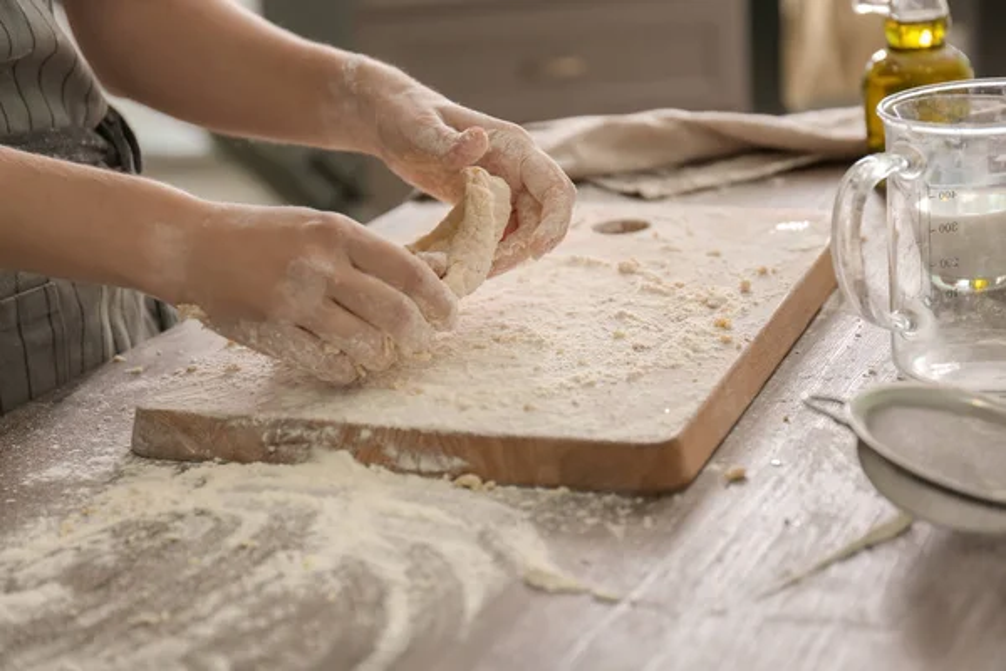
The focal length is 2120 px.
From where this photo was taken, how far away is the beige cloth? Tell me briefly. About 6.1 ft.
